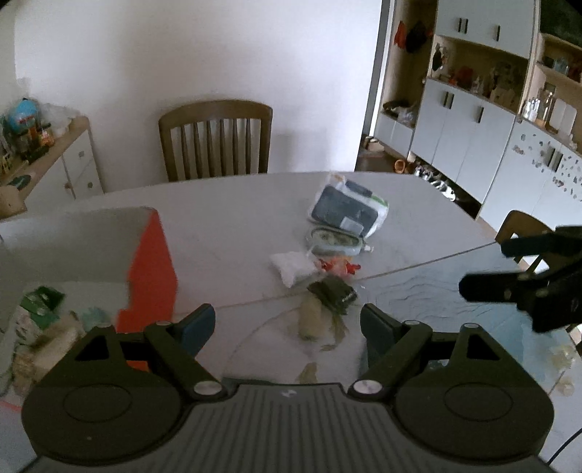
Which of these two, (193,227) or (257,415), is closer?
(257,415)

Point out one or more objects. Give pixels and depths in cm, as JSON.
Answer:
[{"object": "wooden chair", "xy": [216, 140], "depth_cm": 102.1}, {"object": "red box", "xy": [152, 262], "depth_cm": 22.6}, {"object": "dark packet", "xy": [335, 293], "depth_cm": 28.3}, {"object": "oval tin", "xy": [333, 240], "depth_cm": 37.2}, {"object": "beige roll", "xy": [311, 317], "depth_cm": 27.2}, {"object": "white packet", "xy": [293, 267], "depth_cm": 32.2}]

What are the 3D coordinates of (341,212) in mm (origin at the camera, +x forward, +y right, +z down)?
(395, 78, -44)

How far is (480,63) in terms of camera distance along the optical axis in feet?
5.051

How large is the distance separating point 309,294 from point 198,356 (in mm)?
138

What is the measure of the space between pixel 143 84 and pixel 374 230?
0.997 meters

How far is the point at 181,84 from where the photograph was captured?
0.873 meters

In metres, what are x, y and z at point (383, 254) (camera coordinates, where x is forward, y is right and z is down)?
(0.380, 0.139, 0.017)

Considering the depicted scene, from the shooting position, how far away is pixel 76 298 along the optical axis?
26.5 cm

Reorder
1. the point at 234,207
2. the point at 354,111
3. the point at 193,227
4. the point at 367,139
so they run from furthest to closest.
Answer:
the point at 367,139 → the point at 354,111 → the point at 234,207 → the point at 193,227

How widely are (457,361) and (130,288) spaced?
20.1 centimetres

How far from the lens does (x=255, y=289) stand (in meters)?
0.315

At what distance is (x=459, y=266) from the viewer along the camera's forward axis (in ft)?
1.216

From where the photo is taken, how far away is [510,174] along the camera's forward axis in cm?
142.2

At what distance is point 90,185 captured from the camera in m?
0.841

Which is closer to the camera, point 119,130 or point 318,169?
point 119,130

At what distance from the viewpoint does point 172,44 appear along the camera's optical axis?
2.464ft

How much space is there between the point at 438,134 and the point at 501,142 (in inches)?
26.35
